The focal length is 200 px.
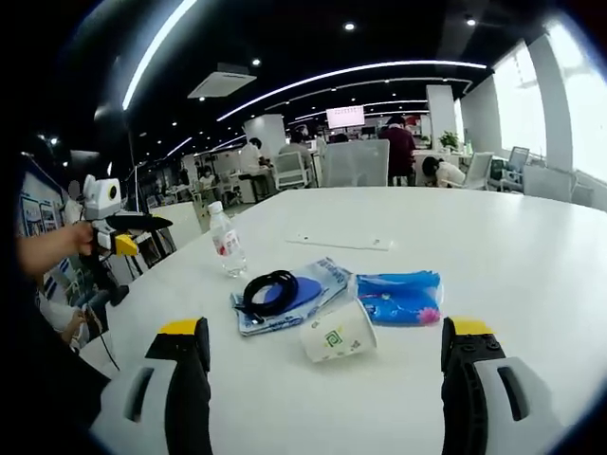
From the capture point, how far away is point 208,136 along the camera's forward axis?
558.0 cm

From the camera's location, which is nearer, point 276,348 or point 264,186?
point 276,348

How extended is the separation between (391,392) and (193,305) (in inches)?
16.86

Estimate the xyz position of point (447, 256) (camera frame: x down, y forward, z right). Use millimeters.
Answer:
(58, 402, 299)

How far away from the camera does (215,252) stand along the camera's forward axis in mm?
613

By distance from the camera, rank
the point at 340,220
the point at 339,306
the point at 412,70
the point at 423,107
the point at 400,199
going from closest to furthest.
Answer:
the point at 339,306 → the point at 340,220 → the point at 400,199 → the point at 412,70 → the point at 423,107

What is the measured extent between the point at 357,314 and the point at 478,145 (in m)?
5.457

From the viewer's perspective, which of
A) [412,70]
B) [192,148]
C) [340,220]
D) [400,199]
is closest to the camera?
[340,220]

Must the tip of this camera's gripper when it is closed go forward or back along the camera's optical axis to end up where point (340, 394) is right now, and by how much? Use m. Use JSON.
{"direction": "forward", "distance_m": 0.060}

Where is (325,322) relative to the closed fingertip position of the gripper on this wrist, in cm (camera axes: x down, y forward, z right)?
(5.5, 9.7, -0.4)

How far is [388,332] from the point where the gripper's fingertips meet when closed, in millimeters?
192

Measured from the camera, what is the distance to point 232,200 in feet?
15.877

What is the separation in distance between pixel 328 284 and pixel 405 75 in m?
5.605

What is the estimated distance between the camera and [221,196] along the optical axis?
4.778 metres

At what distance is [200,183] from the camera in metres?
4.651

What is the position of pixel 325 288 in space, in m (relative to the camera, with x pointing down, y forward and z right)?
(0.104, 0.357, 0.011)

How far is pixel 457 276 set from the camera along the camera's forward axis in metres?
0.334

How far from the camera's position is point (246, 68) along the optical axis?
267.3cm

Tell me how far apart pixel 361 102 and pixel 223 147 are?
4844mm

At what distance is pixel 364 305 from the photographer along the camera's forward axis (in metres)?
0.290

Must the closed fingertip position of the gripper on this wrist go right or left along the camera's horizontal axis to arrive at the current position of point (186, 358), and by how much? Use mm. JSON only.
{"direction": "left", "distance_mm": 73}

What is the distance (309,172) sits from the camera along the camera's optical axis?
3.606 meters

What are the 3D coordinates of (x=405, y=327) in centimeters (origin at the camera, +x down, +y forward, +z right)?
(14.8, 26.5, 13.2)

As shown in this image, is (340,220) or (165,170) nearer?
(340,220)

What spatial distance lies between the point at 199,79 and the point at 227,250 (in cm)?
391.7

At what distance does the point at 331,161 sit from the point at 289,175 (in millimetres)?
2299
